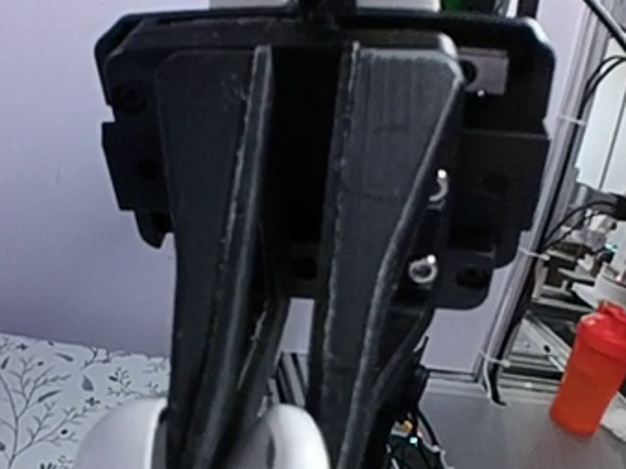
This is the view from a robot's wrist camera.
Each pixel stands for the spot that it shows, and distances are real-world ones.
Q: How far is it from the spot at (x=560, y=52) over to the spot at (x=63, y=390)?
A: roughly 70.5cm
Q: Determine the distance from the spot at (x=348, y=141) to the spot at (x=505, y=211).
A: roughly 5.6cm
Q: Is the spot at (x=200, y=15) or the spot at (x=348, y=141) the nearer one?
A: the spot at (x=348, y=141)
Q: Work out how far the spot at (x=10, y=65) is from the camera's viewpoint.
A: roughly 63.6cm
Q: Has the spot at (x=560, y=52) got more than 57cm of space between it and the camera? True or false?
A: true
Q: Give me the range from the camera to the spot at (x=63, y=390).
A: roughly 59.9cm
